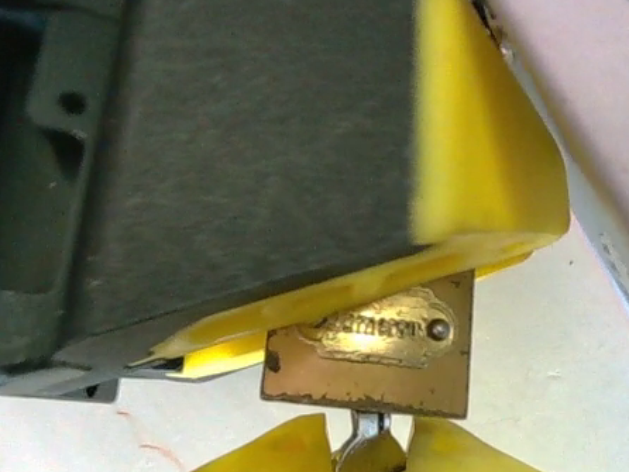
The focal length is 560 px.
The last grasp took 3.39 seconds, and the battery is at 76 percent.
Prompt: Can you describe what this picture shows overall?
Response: A large dark grey object with yellow parts along its edges fills much of the view. Below it is a worn, brass-coloured padlock with a metal shackle, on a pale surface. Two yellow gripper fingers reach in from the bottom edge, on either side of the shackle.

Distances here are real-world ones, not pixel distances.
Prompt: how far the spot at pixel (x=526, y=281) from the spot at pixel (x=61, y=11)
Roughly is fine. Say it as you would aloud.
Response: Four inches

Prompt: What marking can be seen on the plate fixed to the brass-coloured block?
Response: The plate has a line of dark lettering that is hard to read.

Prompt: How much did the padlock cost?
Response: I can't tell its price from the photo.

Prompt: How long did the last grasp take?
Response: 3.39 seconds

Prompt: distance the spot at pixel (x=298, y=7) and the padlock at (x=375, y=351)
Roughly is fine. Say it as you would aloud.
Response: Two inches

